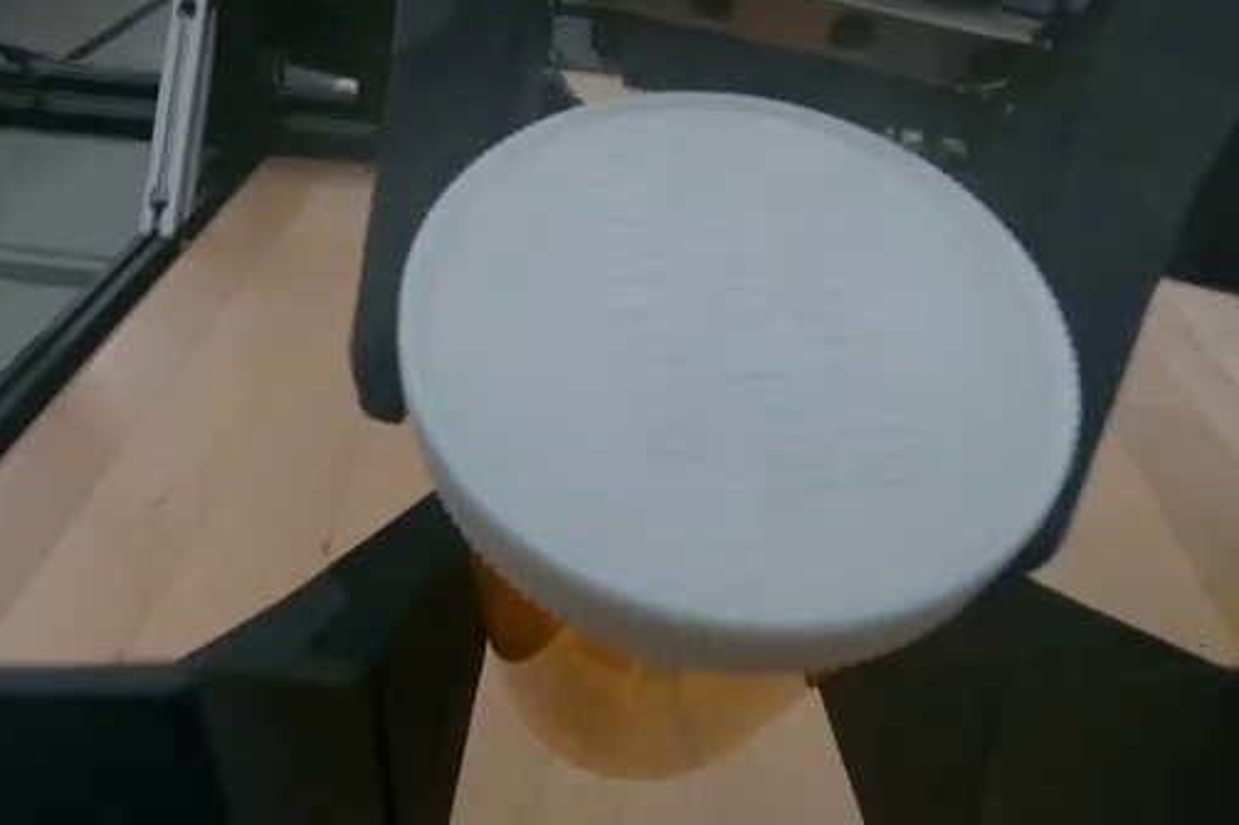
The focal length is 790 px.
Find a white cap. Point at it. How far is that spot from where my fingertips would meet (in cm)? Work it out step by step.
Where the fingertips would meet: at (640, 510), depth ≈ 10.9 cm
White cap: at (734, 347), depth ≈ 5.3 cm
Ahead = object depth - fingertip depth = 5.3 - 10.9 = -5.6 cm
Right of the fingertips ≈ 0.1 cm
Down from the fingertips ≈ -2.0 cm
Straight-line distance = √(ahead² + right² + down²) = √((-5.6)² + 0.1² + (-2.0)²) = 5.9 cm
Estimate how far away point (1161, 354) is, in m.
0.40
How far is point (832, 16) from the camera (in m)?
0.11
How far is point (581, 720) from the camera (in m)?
0.09
